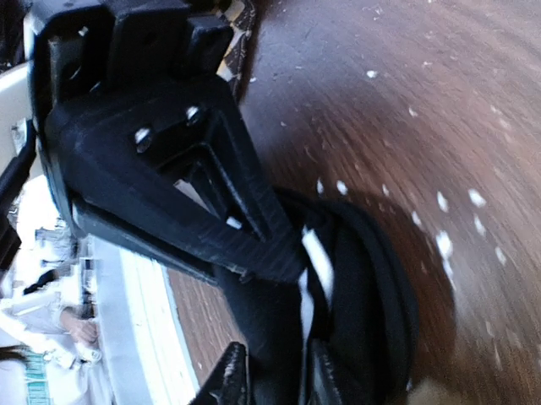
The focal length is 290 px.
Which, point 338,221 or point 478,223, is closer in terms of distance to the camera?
point 478,223

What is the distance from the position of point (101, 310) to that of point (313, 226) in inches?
24.49

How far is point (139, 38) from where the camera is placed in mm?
70

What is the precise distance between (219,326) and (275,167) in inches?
3.73

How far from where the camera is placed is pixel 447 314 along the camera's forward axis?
6.5 centimetres

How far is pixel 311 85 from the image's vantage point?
0.11m

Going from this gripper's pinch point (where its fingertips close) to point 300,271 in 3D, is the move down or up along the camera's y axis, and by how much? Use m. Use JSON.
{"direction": "up", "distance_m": 0.032}

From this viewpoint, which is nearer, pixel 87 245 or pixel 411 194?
pixel 411 194

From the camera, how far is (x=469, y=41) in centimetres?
6.3

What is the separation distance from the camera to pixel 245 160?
97 millimetres

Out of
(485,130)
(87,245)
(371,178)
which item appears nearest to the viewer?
(485,130)

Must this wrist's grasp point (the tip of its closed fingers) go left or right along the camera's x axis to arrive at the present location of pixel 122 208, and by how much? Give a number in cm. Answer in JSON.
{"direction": "left", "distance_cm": 4.5}

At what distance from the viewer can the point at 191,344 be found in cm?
17.6

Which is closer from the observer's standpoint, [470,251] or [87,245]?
[470,251]

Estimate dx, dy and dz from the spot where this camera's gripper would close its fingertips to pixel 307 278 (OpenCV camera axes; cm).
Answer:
(0.9, -3.0, -0.4)

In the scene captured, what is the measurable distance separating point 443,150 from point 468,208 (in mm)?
18

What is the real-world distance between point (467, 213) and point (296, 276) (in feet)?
0.18

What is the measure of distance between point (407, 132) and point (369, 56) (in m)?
0.03

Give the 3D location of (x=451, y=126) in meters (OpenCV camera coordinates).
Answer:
(0.050, -0.021, 0.069)

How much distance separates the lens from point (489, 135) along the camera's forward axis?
2.37 inches

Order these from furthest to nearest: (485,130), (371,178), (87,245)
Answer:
(87,245), (371,178), (485,130)

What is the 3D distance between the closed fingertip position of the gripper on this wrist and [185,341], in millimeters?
122

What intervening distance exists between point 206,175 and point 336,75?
6.4 cm

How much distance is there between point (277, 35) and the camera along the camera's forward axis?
0.13m

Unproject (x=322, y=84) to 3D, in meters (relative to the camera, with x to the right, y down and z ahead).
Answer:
(0.019, -0.046, 0.107)

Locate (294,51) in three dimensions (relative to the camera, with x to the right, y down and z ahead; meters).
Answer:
(0.009, -0.069, 0.121)

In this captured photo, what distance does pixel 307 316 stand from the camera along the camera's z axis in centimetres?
8.3
